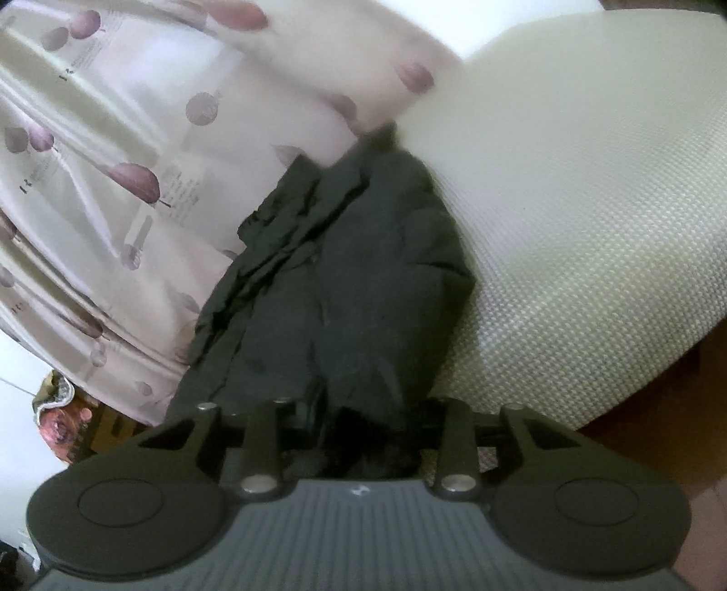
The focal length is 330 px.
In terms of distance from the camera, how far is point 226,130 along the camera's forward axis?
0.580m

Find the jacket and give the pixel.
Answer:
(341, 288)

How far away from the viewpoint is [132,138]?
528 millimetres

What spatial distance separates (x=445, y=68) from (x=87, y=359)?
142.4cm

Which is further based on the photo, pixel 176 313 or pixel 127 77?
pixel 176 313

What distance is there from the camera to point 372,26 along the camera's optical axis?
450 mm

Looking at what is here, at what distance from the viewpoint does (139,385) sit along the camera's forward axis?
1.071m

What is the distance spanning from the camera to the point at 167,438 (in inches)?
2.64

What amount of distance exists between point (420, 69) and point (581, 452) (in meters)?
0.646

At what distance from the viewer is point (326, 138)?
611 millimetres

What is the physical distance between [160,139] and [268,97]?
9.65 inches

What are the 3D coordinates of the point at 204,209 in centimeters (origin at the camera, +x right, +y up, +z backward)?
(-32.8, 19.0, -65.6)

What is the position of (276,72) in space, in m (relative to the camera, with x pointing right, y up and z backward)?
(-0.151, 0.420, -0.514)

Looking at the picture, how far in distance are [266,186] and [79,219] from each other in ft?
1.828

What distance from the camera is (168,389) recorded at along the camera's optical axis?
1102 millimetres

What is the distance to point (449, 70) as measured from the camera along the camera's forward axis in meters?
0.507

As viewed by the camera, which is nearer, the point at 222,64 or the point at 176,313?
the point at 222,64

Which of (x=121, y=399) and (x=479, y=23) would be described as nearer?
(x=479, y=23)
